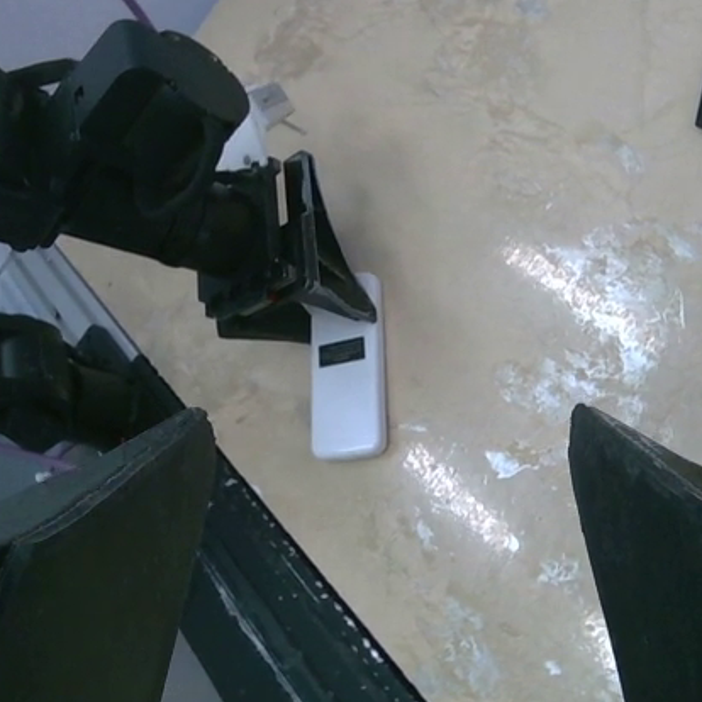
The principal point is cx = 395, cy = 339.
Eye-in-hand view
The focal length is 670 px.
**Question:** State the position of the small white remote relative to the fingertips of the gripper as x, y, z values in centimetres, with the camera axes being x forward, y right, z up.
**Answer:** 30.8, -2.9, -3.6

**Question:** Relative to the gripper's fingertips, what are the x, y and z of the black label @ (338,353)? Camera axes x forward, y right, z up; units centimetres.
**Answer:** 32.5, -3.9, 0.8

